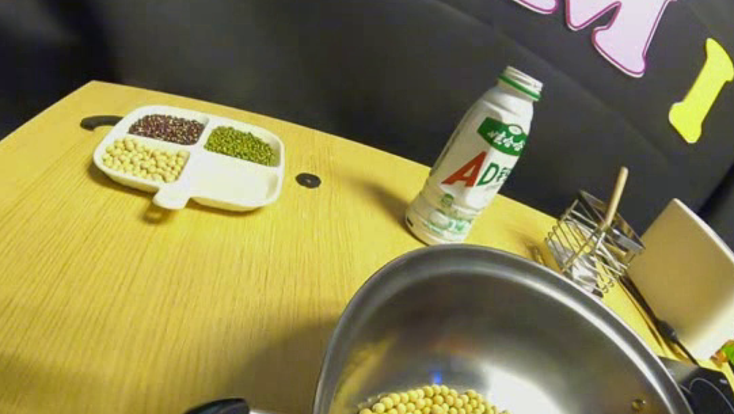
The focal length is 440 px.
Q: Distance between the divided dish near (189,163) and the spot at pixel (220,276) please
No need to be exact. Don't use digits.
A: thirteen centimetres
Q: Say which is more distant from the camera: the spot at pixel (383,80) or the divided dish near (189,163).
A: the spot at pixel (383,80)
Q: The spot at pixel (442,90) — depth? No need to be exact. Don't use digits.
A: sixty-six centimetres
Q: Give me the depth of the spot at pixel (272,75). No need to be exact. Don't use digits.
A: fifty-eight centimetres
